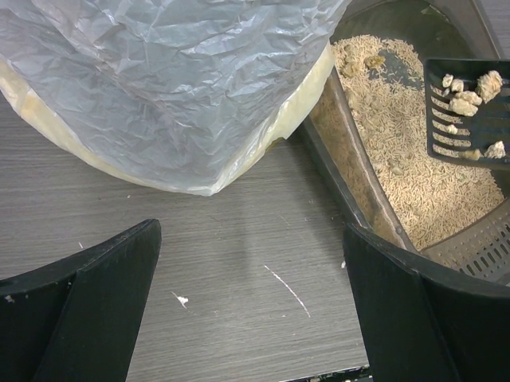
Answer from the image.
To keep the part of the crinkled white bag located at (170, 95) in the shot while discarding one half, left or right, which half goes?
A. right
B. left

A. right

If the black slotted scoop located at (488, 127) were nudged toward the picture's centre line, which way would it travel, left or right?
A. left
B. right

A. left

